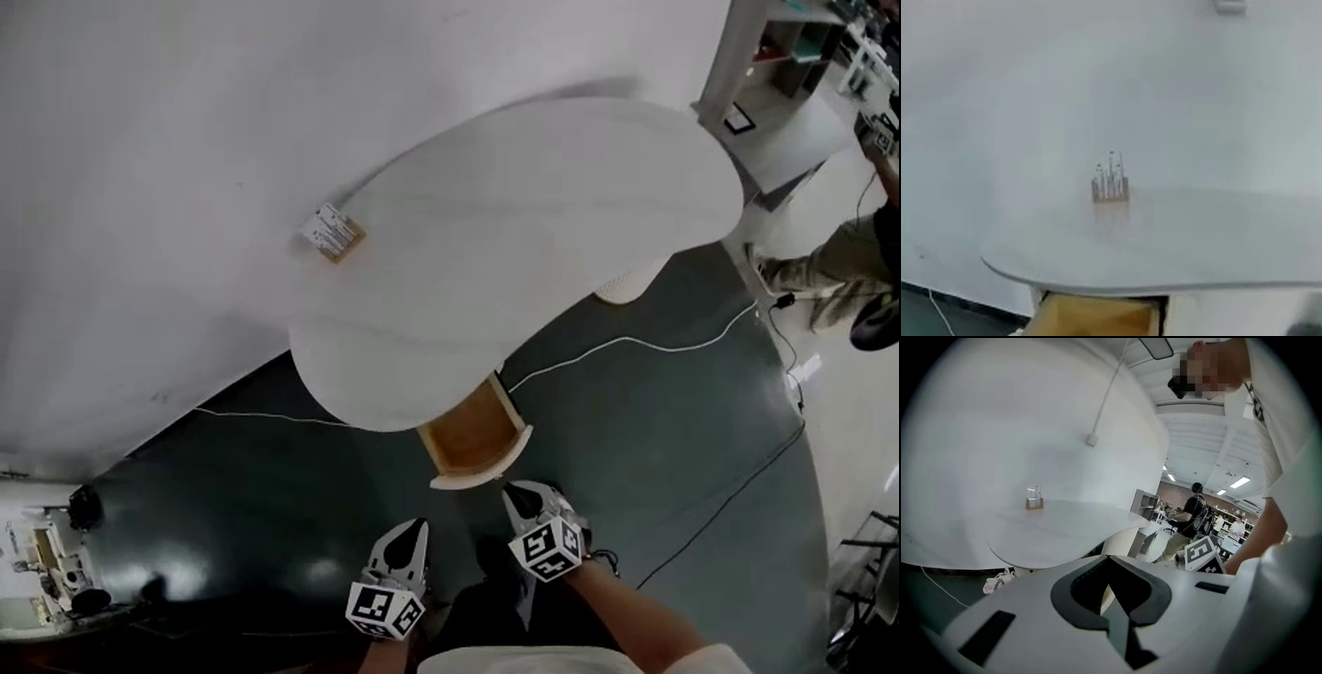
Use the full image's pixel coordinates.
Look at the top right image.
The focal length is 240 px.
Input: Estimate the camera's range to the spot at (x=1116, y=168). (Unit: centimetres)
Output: Roughly 72.6 cm
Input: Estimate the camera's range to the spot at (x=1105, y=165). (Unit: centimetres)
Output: Roughly 72.7 cm
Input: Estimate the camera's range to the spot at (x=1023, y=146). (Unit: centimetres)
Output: Roughly 93.8 cm
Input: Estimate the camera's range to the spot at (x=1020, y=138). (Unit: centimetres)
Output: Roughly 93.7 cm
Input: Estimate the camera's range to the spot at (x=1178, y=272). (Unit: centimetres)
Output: Roughly 29.7 cm
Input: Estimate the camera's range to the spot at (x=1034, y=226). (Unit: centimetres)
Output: Roughly 52.4 cm
